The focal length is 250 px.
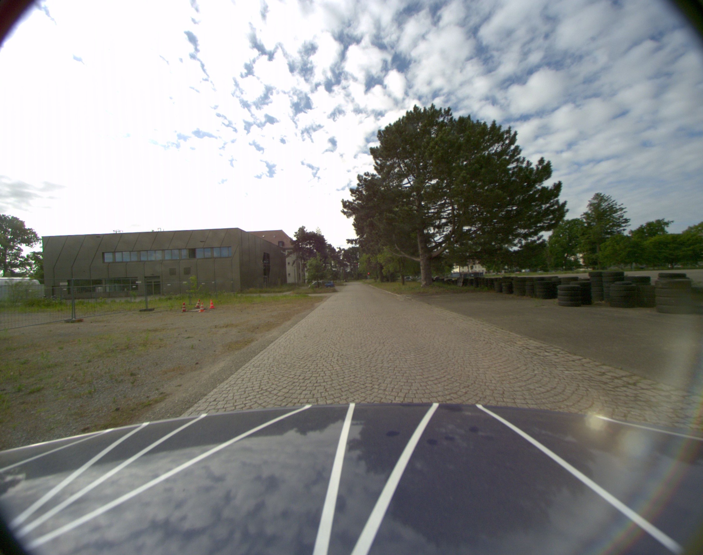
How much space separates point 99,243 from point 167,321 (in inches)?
1609

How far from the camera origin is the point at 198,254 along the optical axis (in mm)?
40537

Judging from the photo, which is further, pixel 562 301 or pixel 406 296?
pixel 406 296

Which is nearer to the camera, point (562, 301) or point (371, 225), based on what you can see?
point (562, 301)

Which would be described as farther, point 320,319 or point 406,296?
point 406,296

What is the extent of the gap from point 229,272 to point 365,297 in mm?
25641

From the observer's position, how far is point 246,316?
39.6ft

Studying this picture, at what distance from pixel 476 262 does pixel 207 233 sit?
124ft

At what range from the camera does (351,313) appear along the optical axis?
467 inches

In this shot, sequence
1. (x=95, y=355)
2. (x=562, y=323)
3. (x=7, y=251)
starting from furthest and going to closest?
1. (x=7, y=251)
2. (x=562, y=323)
3. (x=95, y=355)

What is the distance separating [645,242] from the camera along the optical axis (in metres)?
78.4

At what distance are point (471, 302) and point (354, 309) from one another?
23.1 ft

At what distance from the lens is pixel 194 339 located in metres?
7.51

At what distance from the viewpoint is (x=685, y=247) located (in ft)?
240

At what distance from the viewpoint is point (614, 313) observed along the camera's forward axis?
894 cm

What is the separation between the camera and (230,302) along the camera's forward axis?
20.4 m

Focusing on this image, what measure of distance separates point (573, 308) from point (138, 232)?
51.0 meters

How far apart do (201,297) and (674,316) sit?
29.0 m

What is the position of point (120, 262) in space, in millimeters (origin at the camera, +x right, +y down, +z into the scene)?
(-35870, -2727, 38120)

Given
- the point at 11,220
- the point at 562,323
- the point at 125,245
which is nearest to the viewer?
the point at 562,323

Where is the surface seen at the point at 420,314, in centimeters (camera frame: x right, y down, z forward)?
(306, 156, 1120)

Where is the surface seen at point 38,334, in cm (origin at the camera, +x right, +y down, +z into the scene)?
(-1167, 203, 917)

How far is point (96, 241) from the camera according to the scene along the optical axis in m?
38.1
